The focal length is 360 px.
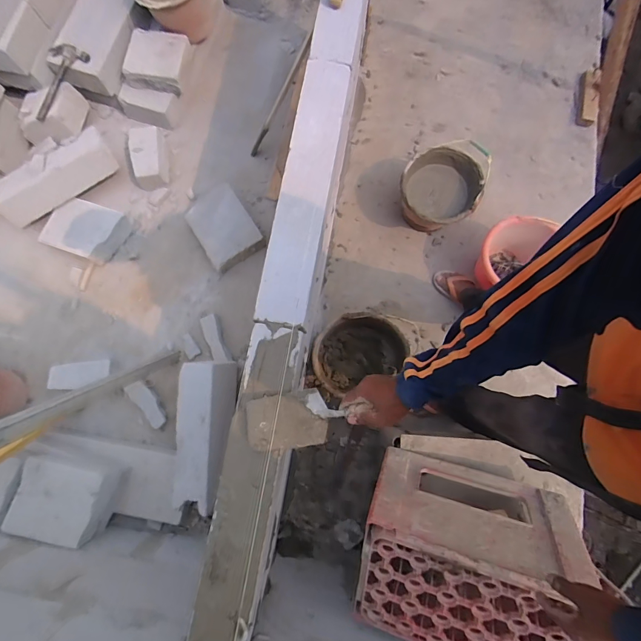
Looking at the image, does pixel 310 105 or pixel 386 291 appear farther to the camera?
pixel 386 291

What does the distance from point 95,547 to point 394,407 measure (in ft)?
3.32

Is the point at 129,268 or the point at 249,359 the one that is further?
the point at 129,268

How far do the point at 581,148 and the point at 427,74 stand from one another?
2.385 ft

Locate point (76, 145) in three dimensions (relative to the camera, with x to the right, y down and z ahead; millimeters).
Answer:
(-954, -682, 1404)

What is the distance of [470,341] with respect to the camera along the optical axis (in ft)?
1.56

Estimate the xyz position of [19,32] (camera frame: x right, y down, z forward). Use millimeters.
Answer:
(-1043, -999, 1247)

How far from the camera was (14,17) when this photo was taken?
123.1cm

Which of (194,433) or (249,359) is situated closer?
(249,359)

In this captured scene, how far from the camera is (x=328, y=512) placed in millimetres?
1221

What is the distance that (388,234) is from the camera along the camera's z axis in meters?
1.43

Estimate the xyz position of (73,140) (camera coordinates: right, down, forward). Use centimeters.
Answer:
(-94.3, -68.8, 137.3)

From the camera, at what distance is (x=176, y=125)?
149.2 cm

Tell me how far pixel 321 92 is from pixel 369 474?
115.6 cm

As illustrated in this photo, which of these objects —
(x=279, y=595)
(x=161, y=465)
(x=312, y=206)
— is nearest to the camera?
(x=312, y=206)

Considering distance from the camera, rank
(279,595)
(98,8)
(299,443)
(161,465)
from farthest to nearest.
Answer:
(98,8), (161,465), (279,595), (299,443)

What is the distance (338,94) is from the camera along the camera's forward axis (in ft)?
2.63

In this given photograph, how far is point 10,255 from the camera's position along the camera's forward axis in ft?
4.61

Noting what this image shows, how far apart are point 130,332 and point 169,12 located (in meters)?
1.18

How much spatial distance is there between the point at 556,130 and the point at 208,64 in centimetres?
148.6

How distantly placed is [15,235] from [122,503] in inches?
43.83

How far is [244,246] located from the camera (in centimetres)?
134.2

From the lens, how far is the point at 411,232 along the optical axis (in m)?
1.42
